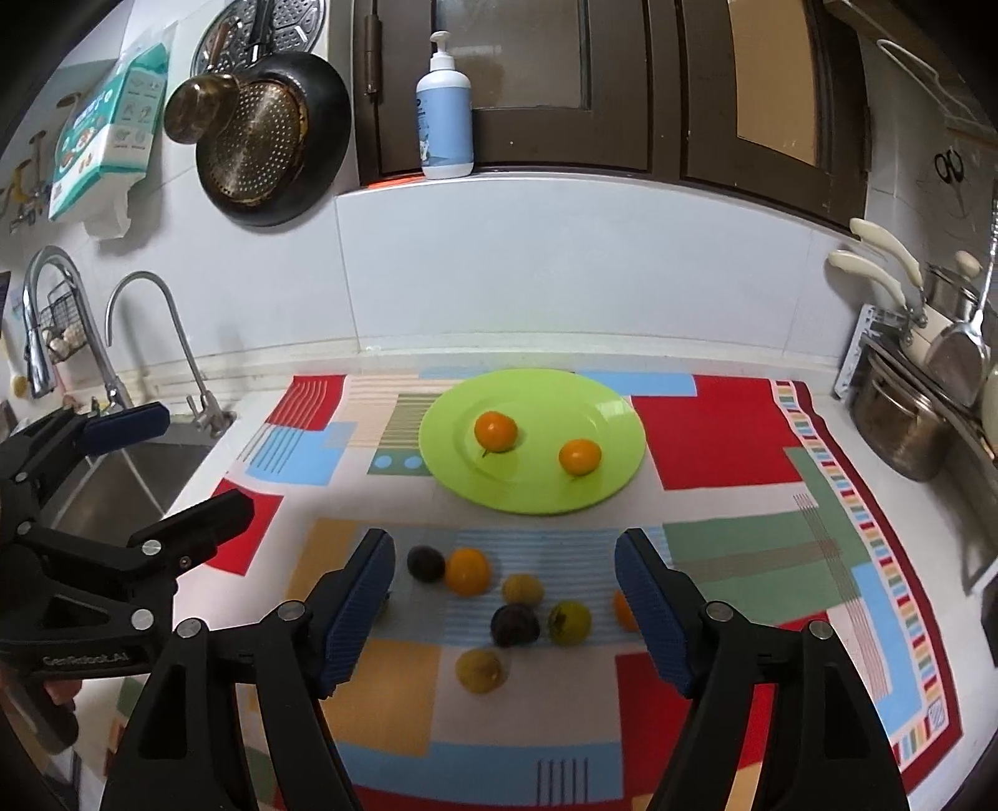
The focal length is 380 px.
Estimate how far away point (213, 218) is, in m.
0.340
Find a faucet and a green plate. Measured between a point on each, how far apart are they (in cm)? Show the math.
Faucet: pixel (209, 418), depth ~ 41.4 cm
Green plate: pixel (552, 407), depth ~ 41.4 cm
Gap in the image plane ~ 45.6 cm
Depth gap = 41.4 - 41.4 = 0.0 cm
Total distance = sqrt(gap in the image plane**2 + depth gap**2) = sqrt(45.6**2 + 0.0**2) = 45.6 cm
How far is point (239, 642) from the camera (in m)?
0.060
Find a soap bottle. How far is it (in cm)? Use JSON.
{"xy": [448, 125], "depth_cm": 30.5}
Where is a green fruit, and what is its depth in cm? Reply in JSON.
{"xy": [569, 621], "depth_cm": 20.9}
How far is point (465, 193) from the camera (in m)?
0.348
